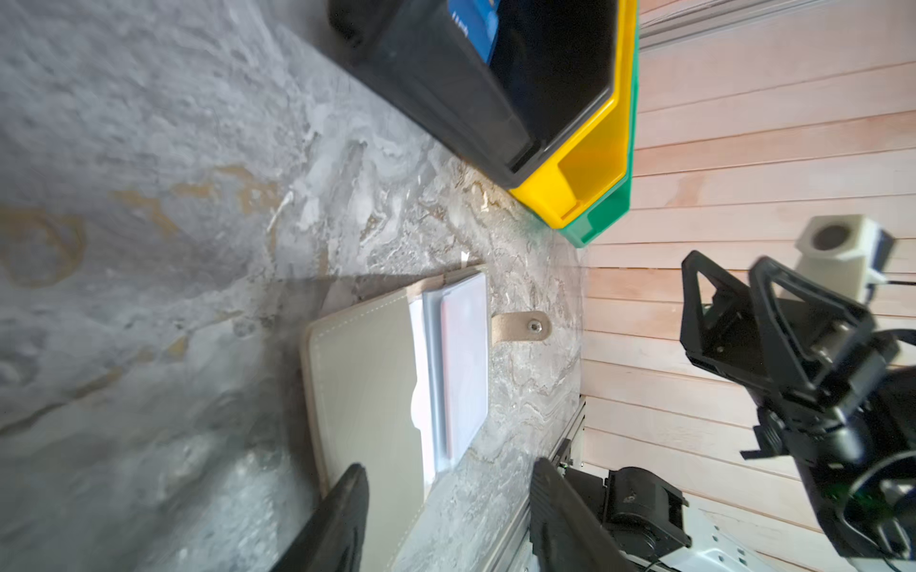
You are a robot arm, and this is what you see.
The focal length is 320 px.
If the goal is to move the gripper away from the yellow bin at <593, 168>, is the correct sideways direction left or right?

Left

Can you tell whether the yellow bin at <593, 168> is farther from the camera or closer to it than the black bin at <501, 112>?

Farther

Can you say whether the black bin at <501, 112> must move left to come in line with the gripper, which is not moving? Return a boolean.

True

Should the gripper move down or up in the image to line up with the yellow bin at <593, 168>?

Up

